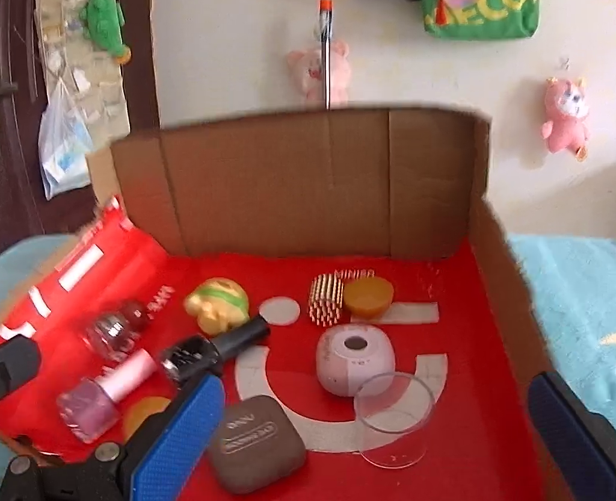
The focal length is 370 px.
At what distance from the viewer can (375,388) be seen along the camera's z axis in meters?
0.166

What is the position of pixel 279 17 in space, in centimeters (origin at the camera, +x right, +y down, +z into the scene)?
(-12.3, -73.9, 100.8)

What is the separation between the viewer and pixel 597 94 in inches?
31.58

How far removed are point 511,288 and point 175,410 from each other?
16.8cm

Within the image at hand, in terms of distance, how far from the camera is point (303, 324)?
266mm

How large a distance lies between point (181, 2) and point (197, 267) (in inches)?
47.38

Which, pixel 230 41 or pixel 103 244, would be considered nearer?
pixel 103 244

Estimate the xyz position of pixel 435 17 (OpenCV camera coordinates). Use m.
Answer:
(0.292, -0.597, 0.756)

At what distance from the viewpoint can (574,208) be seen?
3.273 feet

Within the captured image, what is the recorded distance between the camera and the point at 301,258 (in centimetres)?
34.4

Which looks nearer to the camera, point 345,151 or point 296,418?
point 296,418

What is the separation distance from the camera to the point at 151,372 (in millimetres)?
224

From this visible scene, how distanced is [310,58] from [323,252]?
86.0 cm

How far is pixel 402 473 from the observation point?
0.501 ft

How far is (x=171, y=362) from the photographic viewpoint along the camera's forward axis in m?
0.210

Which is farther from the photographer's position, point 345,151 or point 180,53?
point 180,53

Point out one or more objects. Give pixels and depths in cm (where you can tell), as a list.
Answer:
- cardboard box (326, 176): 30.3 cm
- clear cup (395, 420)
- brown case (257, 444): 16.1 cm
- pink dome (354, 362): 19.3 cm

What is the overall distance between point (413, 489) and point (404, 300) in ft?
0.506
